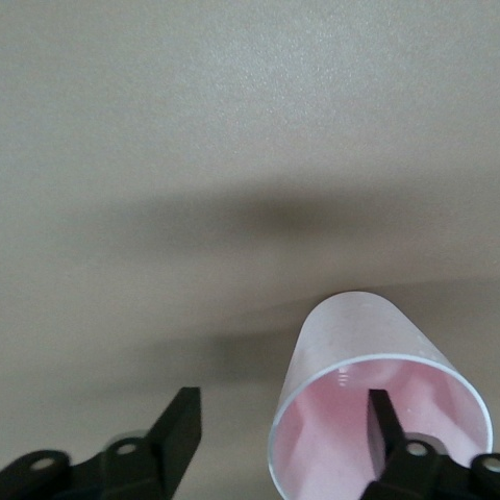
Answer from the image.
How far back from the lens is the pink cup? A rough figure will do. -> Roughly 137 mm.
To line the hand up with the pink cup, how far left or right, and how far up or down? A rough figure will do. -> 27 mm to the right; 33 mm up.
